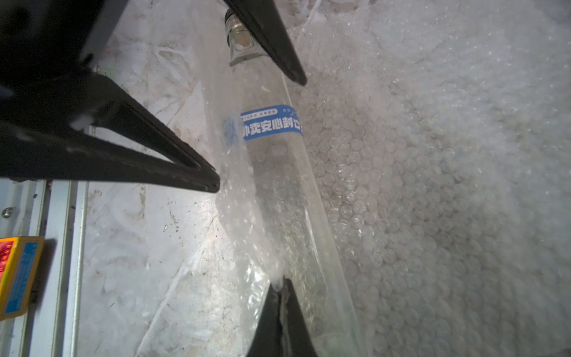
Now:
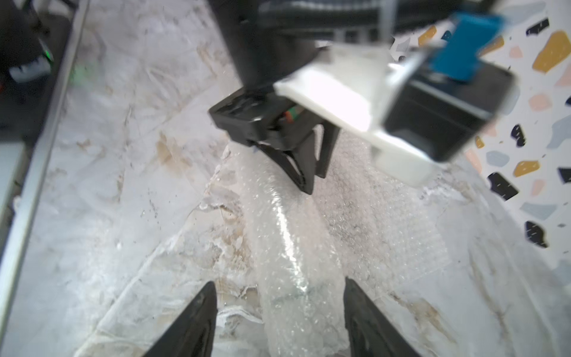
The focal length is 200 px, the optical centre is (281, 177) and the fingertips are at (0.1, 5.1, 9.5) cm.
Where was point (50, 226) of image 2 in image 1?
[95, 249]
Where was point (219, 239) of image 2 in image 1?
[244, 254]
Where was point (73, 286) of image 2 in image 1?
[116, 308]
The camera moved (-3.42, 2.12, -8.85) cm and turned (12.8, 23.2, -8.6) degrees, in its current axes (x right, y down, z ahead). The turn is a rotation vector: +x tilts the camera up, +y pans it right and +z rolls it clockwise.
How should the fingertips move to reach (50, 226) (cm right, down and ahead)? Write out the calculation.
Same point in image 1: (95, 249)
Lens distortion: small
Without the rotation = (95, 249) rotated by (-12.8, -23.2, 8.6) degrees = (-278, 332)
Parallax in x = -278 - 50 = -328 px
Pixels from centre = -278 - 281 = -559 px
Depth = (focal length * move right - pixels from centre * move ahead) / parallax = (200 * (-3.42) - (-559) * (-8.85)) / (-328) = (-684 - 4947.15) / (-328) = -5631.15 / (-328) = 17.2 cm
Right of the camera ≈ -19.9 cm
Down from the camera ≈ 4.0 cm
From the fingertips = (right, down, depth) - fingertips = (-19.9, 4.0, 17.2) - (0.1, 5.1, 9.5) = (-20.0, -1.1, 7.7) cm
Is that point where the fingertips would close? no
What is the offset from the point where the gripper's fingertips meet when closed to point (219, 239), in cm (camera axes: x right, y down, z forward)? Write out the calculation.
Same point in image 1: (244, 254)
Lens distortion: small
Without the rotation = (244, 254) rotated by (-12.8, -23.2, 8.6) degrees = (114, 319)
Parallax in x = 114 - 219 = -105 px
Pixels from centre = 114 - 281 = -167 px
Depth = (focal length * move right - pixels from centre * move ahead) / parallax = (200 * (-3.42) - (-167) * (-8.85)) / (-105) = (-684 - 1477.95) / (-105) = -2161.95 / (-105) = 20.6 cm
Right of the camera ≈ -6.4 cm
Down from the camera ≈ 6.0 cm
From the fingertips = (right, down, depth) - fingertips = (-6.4, 6.0, 20.6) - (0.1, 5.1, 9.5) = (-6.5, 0.9, 11.1) cm
Is that point where the fingertips would close? no
